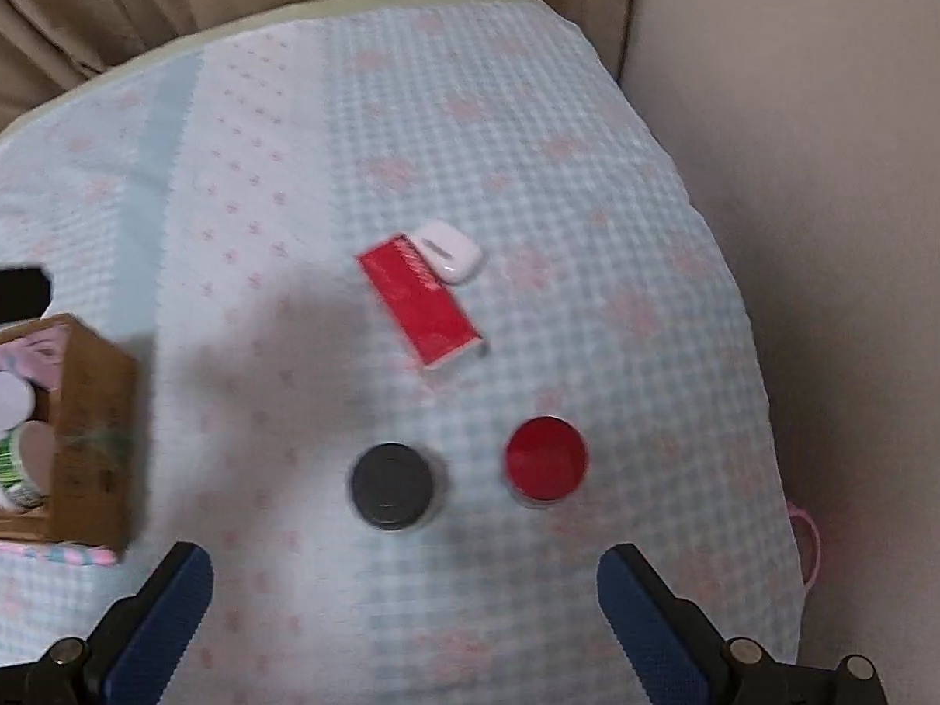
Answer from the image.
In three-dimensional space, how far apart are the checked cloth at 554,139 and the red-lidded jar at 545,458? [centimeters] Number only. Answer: 30.5
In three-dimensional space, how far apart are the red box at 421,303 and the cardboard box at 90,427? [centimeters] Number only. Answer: 24.8
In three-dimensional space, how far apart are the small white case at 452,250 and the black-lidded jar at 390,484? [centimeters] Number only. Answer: 18.1
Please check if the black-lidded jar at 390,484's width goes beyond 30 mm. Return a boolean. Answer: True
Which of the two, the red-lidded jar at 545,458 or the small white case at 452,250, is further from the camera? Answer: small white case
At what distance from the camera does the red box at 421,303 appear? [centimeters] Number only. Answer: 29.9
